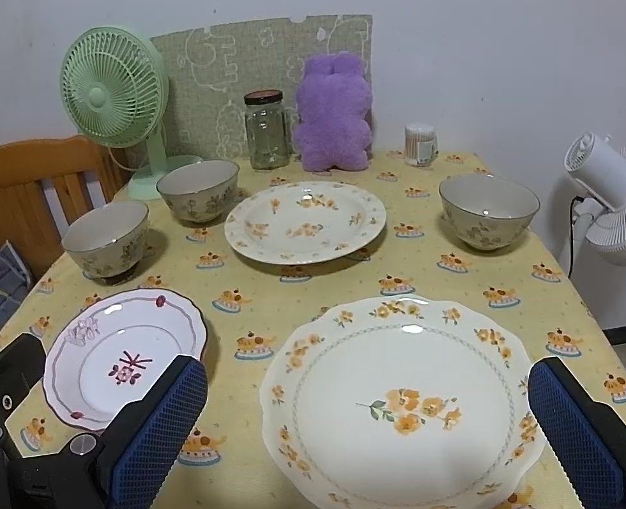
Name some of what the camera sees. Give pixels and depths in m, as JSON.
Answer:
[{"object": "yellow-flowered plate", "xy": [402, 409], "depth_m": 0.285}]

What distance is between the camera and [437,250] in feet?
1.54

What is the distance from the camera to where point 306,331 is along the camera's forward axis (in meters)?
0.33

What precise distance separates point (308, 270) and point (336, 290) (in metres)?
0.05

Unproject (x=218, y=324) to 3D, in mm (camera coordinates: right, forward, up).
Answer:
(-97, 392, -71)

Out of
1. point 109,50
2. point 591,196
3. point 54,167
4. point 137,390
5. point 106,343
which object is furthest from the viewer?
point 54,167

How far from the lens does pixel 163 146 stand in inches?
27.57

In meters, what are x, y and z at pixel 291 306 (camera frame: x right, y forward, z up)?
(-0.023, 0.406, -0.054)

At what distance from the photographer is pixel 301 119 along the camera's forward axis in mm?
684

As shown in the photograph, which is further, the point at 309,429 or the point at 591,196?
the point at 591,196

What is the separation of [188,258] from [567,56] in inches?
31.84

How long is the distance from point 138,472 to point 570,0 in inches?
36.21

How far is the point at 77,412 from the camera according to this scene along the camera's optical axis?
274 mm

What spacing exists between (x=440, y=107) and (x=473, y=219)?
414 mm

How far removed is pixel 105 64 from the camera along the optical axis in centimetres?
49.4

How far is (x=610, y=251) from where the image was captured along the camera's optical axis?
0.59 metres

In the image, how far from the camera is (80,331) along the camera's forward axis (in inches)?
14.06

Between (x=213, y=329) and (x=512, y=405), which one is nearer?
(x=512, y=405)
